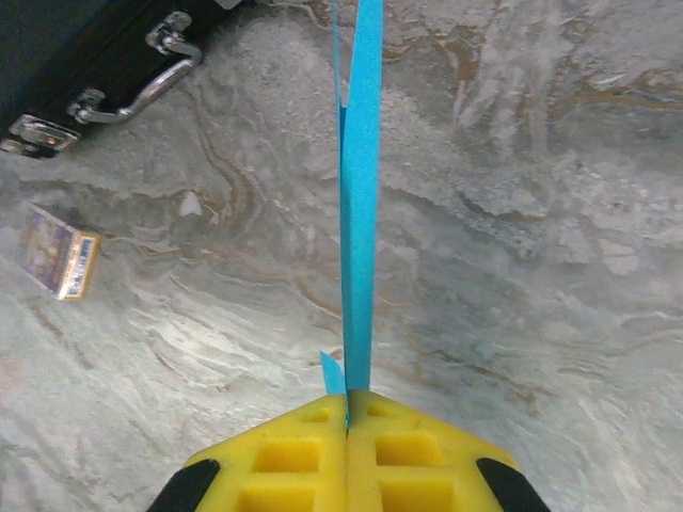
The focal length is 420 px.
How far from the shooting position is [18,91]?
290mm

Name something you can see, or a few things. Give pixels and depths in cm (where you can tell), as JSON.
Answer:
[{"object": "small printed card", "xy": [59, 253], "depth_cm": 33.8}, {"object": "sheet", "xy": [360, 213]}]

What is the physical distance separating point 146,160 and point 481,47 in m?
0.252

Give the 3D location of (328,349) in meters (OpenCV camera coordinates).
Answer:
(-0.008, 0.052, 0.233)

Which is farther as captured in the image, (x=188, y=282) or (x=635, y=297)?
(x=188, y=282)

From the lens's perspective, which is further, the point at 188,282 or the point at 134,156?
the point at 134,156

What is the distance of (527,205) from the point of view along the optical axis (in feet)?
0.618

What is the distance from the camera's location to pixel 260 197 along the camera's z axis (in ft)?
0.866

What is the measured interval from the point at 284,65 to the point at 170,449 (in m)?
0.270

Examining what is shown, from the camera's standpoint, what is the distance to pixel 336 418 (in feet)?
0.255

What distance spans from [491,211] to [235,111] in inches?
7.17

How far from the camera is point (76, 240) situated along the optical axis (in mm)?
329

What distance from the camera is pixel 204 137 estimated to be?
292 mm

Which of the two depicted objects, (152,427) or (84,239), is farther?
(84,239)

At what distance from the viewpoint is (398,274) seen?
21.6 cm

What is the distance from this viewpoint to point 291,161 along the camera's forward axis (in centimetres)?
25.4

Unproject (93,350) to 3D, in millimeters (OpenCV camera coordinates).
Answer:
(-204, 77, 338)

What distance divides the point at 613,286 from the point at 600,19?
116 millimetres
